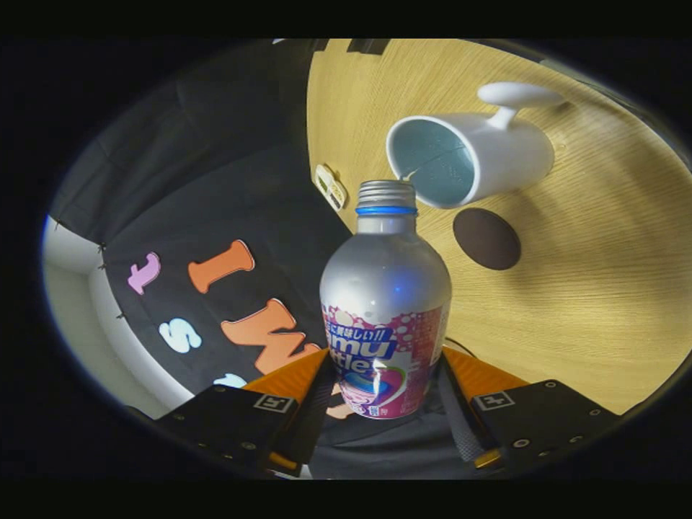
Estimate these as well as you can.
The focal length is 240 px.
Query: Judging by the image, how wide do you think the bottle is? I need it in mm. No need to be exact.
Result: 59 mm
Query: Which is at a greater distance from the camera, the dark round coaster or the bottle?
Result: the dark round coaster
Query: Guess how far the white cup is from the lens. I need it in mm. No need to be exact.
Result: 93 mm
